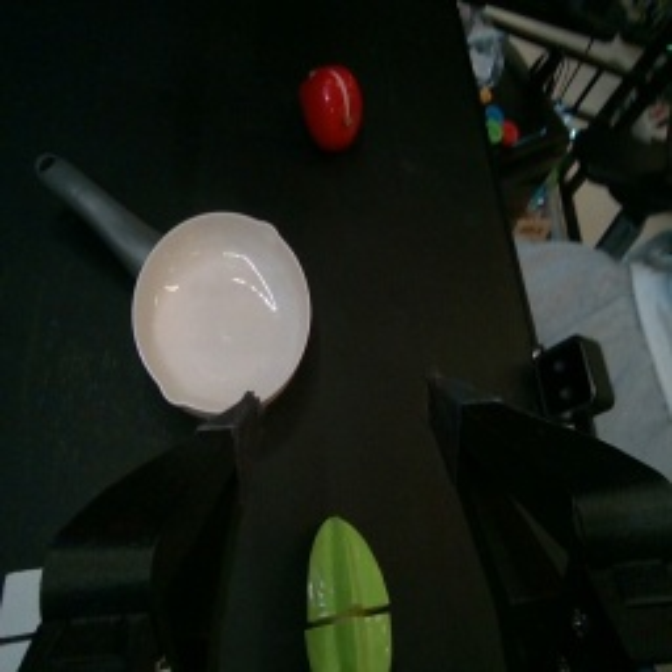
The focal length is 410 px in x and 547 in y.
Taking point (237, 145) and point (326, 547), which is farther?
point (237, 145)

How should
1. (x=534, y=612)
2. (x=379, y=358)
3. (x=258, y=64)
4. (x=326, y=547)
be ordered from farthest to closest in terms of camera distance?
(x=258, y=64)
(x=379, y=358)
(x=326, y=547)
(x=534, y=612)

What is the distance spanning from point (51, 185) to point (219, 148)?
134 mm

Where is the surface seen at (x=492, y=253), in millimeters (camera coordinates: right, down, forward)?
(167, -66, 417)

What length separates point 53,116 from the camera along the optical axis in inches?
12.89

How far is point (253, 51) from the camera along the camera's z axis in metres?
0.421

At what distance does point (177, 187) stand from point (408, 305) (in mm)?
210

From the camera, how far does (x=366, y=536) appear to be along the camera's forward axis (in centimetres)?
28.3

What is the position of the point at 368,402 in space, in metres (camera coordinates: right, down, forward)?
(0.031, 0.037, 0.319)

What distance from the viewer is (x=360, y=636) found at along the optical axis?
0.228 metres

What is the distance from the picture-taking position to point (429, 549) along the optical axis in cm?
29.2

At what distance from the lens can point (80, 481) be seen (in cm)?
24.4

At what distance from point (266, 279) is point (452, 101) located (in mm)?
318

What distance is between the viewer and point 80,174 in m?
0.288

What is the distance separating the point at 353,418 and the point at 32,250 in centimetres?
24.6

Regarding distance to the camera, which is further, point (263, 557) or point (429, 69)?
point (429, 69)

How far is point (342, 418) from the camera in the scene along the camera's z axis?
0.308m

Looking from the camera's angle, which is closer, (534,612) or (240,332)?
(534,612)

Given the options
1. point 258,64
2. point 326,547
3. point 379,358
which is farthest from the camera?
point 258,64

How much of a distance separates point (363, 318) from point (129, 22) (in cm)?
30.9

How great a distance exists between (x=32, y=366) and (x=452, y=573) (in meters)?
0.302

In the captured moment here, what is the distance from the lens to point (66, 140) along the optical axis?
1.061 ft

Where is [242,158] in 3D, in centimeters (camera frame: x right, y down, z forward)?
(-7.8, -12.2, 36.7)
